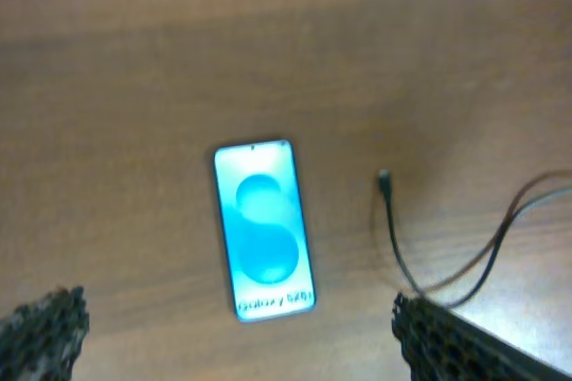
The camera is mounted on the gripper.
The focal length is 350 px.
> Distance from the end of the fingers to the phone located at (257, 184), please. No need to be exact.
The phone is 9 inches away.
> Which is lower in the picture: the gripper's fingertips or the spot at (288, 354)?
The spot at (288, 354) is lower in the picture.
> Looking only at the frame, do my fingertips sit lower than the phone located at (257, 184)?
Yes.
